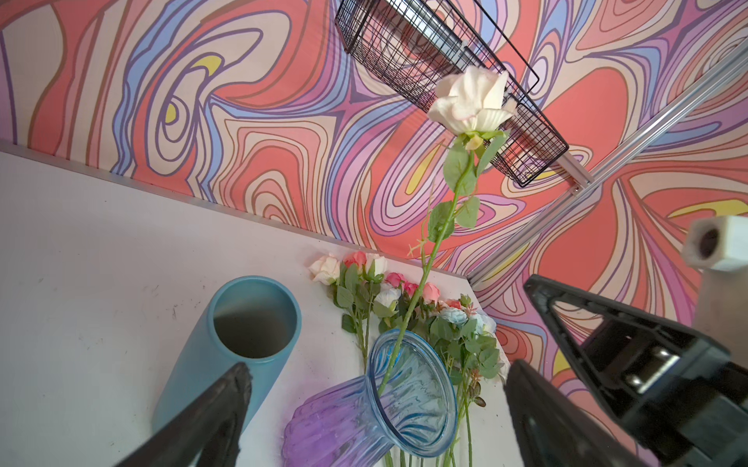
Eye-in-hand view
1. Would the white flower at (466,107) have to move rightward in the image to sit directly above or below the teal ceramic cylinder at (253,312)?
no
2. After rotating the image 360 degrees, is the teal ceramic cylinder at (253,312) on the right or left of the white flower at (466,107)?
left
